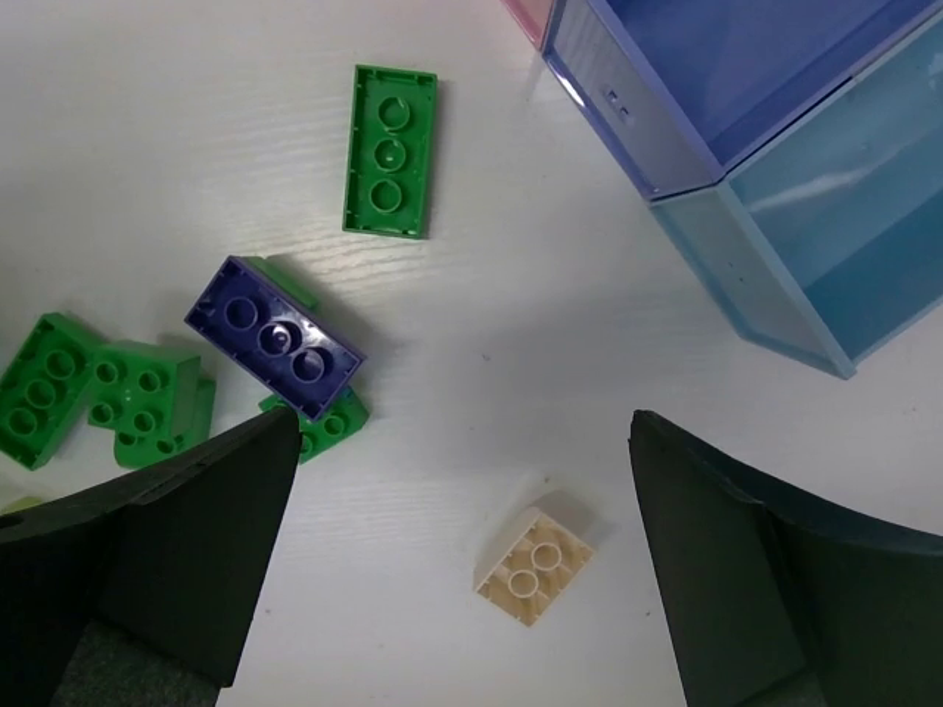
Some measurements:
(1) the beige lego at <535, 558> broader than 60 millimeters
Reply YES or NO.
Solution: NO
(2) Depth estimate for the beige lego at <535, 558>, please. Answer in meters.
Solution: 0.249 meters
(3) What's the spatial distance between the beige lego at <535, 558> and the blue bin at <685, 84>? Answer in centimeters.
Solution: 20.6 centimeters
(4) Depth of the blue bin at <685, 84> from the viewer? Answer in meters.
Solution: 0.231 meters
